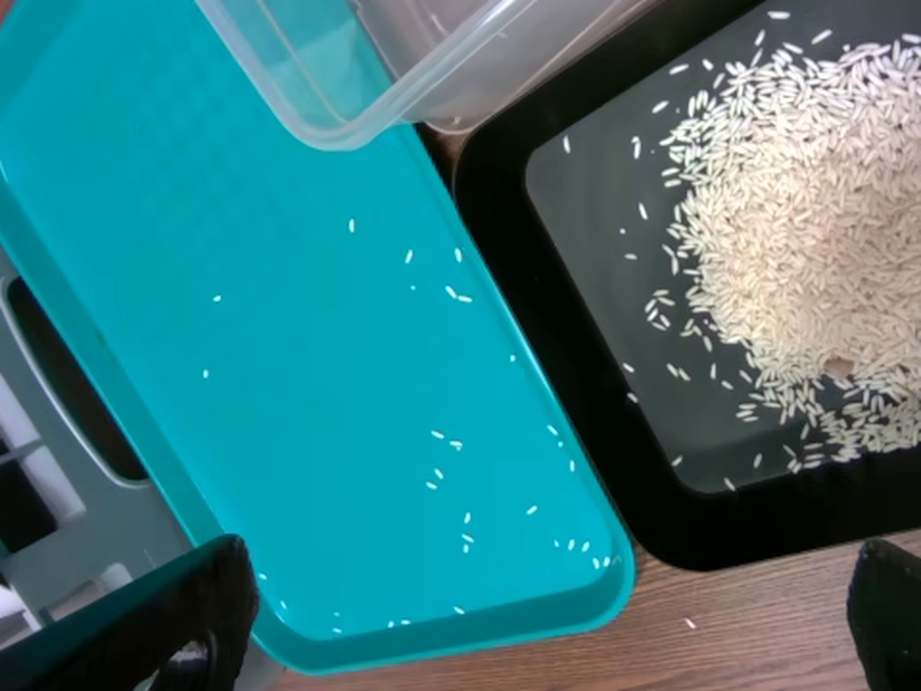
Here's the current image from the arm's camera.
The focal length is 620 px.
Prompt: How far does the teal tray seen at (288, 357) sit from the gripper fingertips? Round it.
Response: 28 cm

